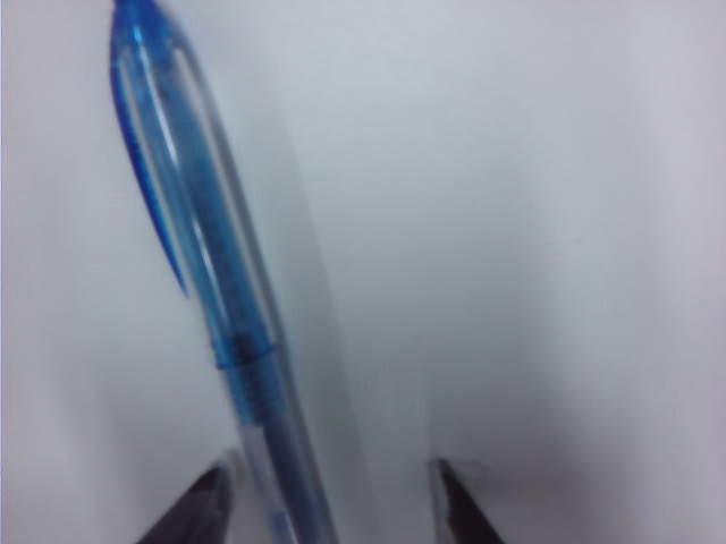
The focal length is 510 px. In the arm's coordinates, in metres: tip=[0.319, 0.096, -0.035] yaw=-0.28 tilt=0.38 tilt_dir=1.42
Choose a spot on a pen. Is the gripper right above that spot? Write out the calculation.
Pen: at (216, 273)
Spot straight below the gripper: (329, 440)
Error right in the picture ~ -0.019 m
Error up in the picture ~ 0.036 m
Picture right, in the arm's axes = (cos(yaw), sin(yaw)) = (cos(-0.28), sin(-0.28)) = (0.961, -0.276)
Picture up, in the arm's axes = (-sin(yaw), cos(yaw)) = (0.276, 0.961)
Move = error right * picture right + error up * picture up = -0.019 * (0.961, -0.276) + 0.036 * (0.276, 0.961) = (-0.008, 0.040) m
Target = tip + move = (0.319, 0.096) + (-0.008, 0.040) = (0.311, 0.136) m
Distance to move = sqrt((-0.008)**2 + 0.040**2) = 0.041 m
Lined up (within 0.02 m)? 0.041 >= 0.02, so no
